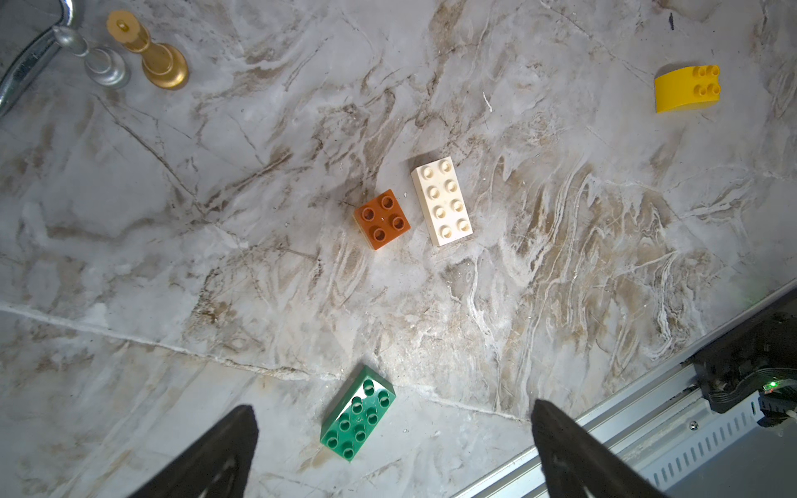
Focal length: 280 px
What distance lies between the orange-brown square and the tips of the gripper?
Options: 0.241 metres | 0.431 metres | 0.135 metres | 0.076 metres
0.135 metres
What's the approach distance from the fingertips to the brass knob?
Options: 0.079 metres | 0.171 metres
0.171 metres
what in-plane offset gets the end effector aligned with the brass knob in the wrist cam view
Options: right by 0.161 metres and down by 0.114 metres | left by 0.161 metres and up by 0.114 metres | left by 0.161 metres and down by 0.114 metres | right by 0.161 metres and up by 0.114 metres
left by 0.161 metres and up by 0.114 metres
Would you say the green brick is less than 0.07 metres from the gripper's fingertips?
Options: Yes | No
No
